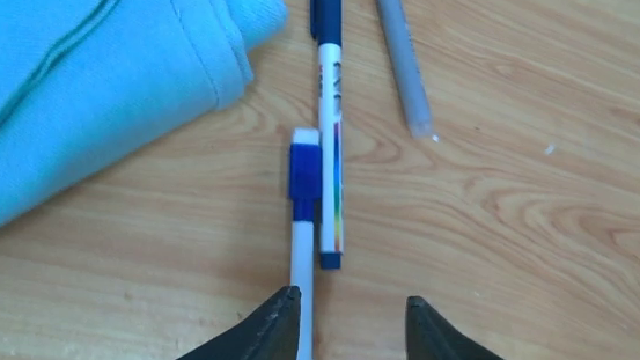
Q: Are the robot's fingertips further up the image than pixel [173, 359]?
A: yes
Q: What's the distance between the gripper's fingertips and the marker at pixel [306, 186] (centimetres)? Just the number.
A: 6.3
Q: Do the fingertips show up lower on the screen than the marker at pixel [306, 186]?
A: yes
